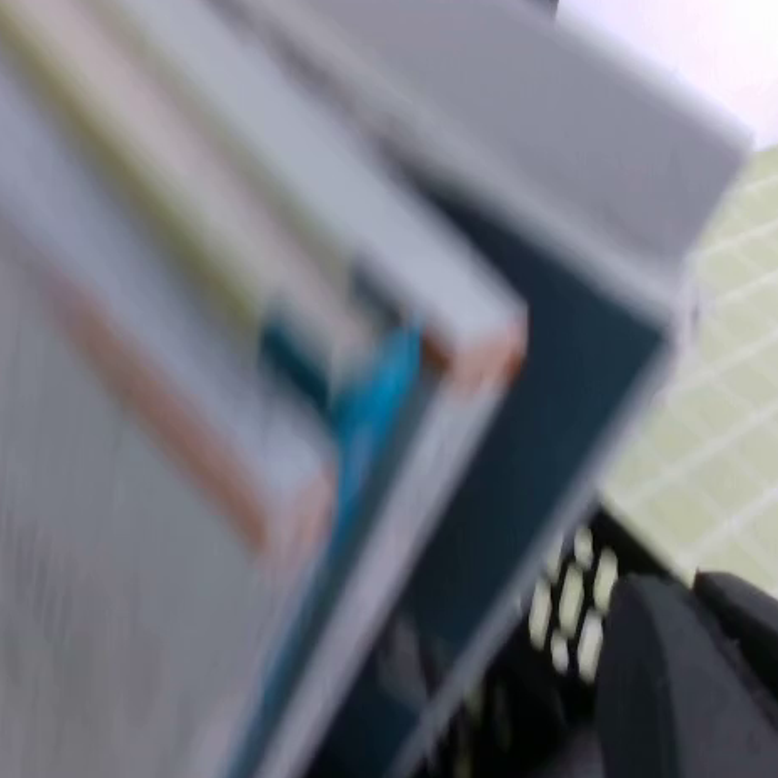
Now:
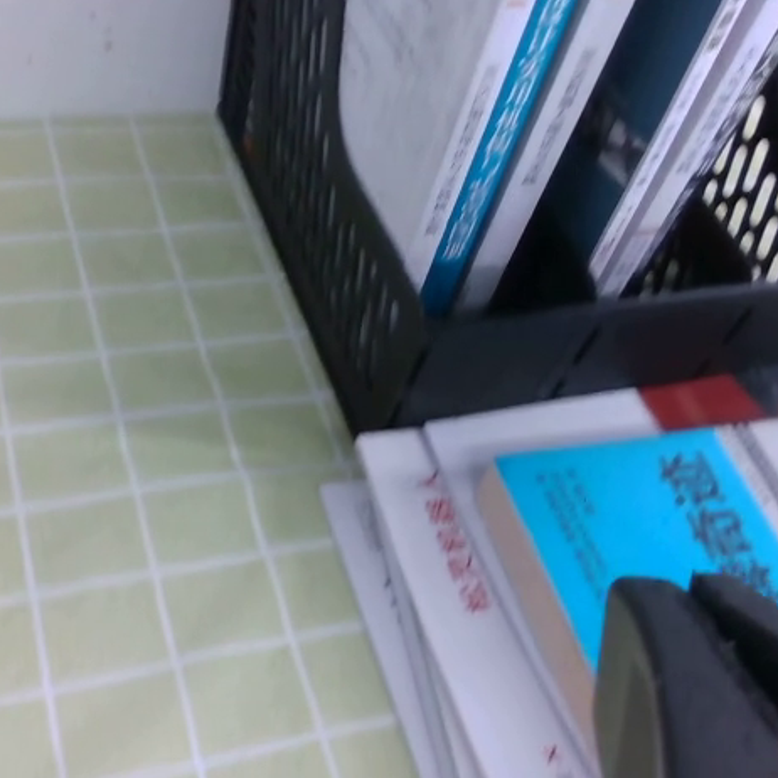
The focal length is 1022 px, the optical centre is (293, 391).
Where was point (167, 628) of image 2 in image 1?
out of view
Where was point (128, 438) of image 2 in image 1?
out of view
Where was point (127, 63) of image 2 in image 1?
out of view
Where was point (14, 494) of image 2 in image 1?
out of view
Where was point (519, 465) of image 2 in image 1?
out of view
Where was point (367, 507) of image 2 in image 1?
out of view
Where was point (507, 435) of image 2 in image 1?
out of view
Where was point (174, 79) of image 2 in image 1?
out of view
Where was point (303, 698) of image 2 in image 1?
out of view
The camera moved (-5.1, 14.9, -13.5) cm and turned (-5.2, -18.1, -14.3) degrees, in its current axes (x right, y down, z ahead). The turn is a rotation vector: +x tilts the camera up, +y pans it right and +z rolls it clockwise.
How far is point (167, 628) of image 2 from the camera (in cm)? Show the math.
In image 1: out of view, so can't triangulate
Depth by eye ≈ 41.3 cm
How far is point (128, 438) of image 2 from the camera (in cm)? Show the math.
In image 1: out of view, so can't triangulate
Depth by eye ≈ 46.7 cm
